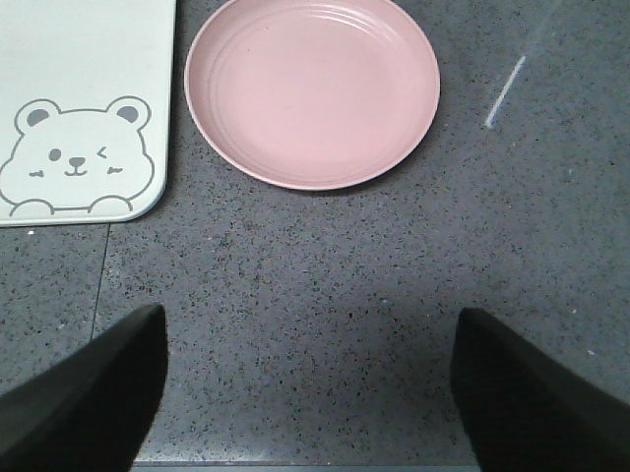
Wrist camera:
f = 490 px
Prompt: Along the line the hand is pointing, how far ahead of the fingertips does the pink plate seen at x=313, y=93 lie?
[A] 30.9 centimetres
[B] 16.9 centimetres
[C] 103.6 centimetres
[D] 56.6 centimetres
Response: [A]

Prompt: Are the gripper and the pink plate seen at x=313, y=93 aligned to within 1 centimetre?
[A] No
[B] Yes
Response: [A]

